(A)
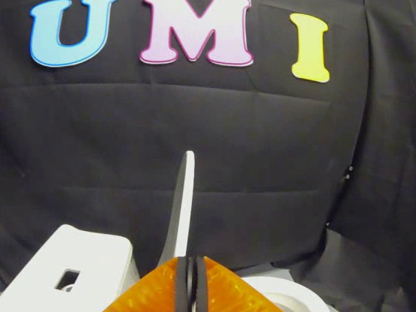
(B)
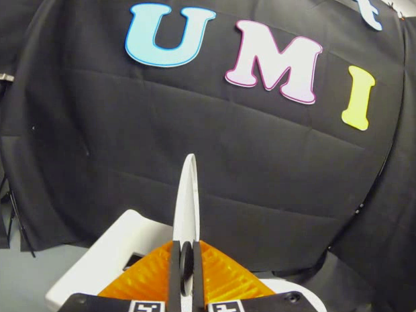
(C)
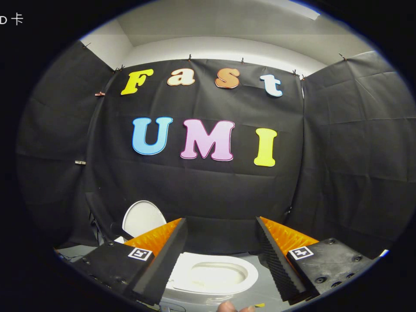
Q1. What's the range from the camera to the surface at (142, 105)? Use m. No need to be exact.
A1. 0.97 m

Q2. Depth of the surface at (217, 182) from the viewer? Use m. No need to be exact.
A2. 0.91 m

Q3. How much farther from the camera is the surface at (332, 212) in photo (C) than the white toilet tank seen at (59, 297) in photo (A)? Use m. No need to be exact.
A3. 0.29 m

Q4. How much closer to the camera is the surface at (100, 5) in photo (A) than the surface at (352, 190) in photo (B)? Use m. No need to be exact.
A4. 0.26 m

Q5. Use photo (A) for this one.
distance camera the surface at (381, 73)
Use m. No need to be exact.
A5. 0.77 m

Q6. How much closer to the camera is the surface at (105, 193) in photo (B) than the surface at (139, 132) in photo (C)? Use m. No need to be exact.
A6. 0.16 m

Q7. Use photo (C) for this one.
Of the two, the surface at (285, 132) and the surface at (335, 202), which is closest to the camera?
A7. the surface at (335, 202)

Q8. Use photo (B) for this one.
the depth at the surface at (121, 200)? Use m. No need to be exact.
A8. 0.80 m

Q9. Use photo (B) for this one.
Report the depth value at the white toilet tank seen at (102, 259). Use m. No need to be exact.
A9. 0.31 m

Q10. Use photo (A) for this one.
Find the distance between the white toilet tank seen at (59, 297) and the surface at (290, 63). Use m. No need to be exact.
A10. 0.93 m

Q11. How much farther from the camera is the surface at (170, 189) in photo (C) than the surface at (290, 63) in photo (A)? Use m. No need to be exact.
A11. 0.16 m

